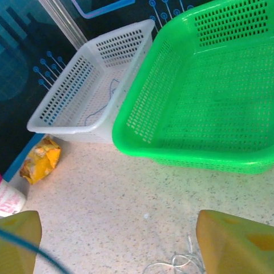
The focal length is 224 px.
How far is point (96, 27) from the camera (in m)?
0.735
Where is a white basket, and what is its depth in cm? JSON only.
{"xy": [83, 94], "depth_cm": 67.1}
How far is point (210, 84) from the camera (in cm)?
45.4
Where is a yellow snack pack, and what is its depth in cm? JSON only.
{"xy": [43, 161], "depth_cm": 54.8}
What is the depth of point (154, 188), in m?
0.387
